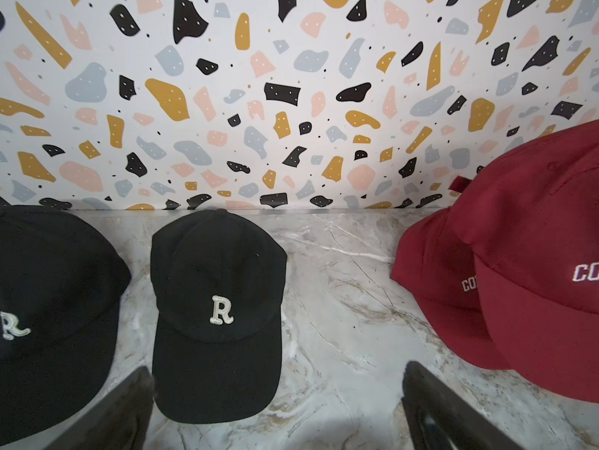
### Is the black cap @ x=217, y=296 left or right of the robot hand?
left

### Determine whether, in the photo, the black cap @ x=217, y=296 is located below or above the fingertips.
above

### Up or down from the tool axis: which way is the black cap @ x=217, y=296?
down

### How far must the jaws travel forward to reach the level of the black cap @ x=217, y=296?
6.8 inches

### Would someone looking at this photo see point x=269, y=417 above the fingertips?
no

